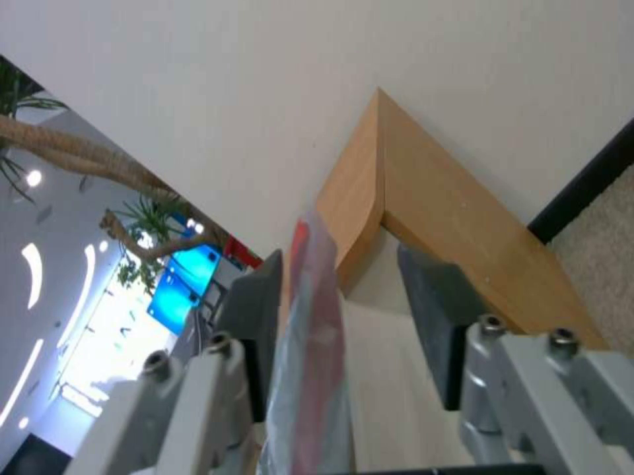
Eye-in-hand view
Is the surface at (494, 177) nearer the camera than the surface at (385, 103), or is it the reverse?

surface at (385, 103)

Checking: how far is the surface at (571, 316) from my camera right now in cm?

47.2

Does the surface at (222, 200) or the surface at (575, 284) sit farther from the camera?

surface at (222, 200)

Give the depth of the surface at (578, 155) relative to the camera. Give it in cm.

62.6

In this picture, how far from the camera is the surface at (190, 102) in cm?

68.6

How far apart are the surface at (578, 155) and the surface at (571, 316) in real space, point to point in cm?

29.3

